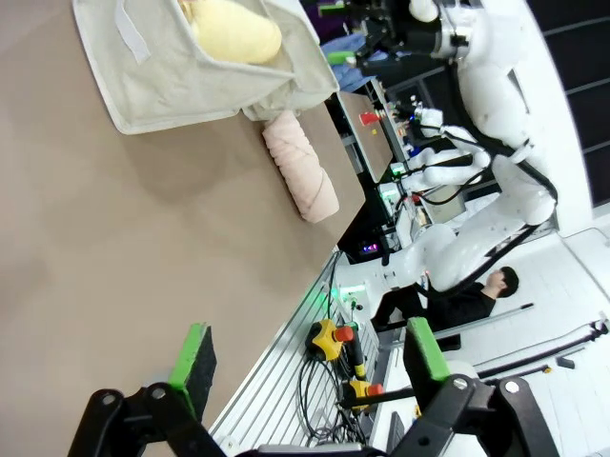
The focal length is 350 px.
<question>How wide is the pale pink towel at (x=300, y=164) where the fingers would close on it, in millimeters? Just the number.</question>
<answer>75</answer>
<question>Guess the length of the pale pink towel at (x=300, y=164). In millimeters, please. Just the number.</question>
<answer>209</answer>
